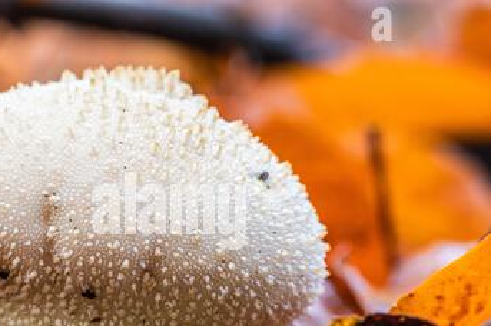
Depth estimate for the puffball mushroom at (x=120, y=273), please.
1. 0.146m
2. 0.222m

1.

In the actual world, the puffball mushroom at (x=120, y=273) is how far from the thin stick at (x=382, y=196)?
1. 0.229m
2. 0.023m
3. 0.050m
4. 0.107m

4.

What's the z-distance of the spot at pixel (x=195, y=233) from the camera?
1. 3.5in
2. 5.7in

2.

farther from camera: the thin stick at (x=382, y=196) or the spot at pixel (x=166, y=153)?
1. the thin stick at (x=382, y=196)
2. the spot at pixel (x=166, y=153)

1.

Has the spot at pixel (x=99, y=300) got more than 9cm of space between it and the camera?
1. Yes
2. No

1.

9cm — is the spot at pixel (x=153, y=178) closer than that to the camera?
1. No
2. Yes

1.

